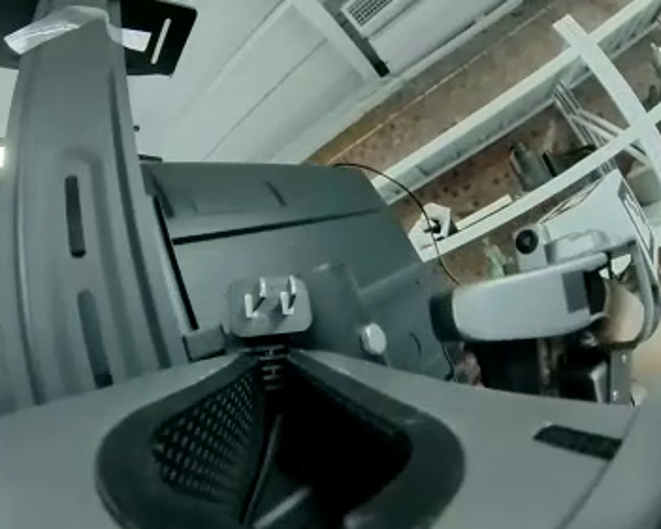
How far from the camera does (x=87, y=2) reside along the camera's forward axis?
5.09 inches

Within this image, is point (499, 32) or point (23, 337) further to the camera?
point (499, 32)

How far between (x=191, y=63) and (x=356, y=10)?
0.991 metres

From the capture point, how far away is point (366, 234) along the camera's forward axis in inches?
18.14

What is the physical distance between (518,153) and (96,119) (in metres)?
1.511

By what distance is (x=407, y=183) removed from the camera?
182.6cm

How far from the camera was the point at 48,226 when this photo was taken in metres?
0.091

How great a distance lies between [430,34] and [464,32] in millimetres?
255

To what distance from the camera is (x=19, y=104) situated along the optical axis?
0.288ft

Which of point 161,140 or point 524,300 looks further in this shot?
point 161,140

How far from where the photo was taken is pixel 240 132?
6.929 feet

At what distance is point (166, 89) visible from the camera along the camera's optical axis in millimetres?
1346

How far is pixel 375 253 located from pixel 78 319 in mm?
403

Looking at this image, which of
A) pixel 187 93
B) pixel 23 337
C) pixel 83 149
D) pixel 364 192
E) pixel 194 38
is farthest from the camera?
pixel 187 93

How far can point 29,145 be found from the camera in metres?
0.090

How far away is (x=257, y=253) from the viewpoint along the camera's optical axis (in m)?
0.298

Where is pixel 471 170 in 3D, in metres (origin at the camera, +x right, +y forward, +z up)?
(0.950, 1.810, 0.589)

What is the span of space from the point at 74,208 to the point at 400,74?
7.227 ft

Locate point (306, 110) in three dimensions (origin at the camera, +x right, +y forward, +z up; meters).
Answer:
(-0.168, 2.210, 1.299)

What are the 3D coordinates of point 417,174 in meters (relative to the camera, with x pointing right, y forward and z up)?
(0.532, 1.684, 0.527)

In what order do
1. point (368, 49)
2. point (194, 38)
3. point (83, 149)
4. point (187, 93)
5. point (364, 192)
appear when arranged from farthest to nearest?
point (368, 49)
point (187, 93)
point (194, 38)
point (364, 192)
point (83, 149)

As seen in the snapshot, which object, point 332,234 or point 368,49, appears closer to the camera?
point 332,234

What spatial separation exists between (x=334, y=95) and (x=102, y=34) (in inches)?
89.83
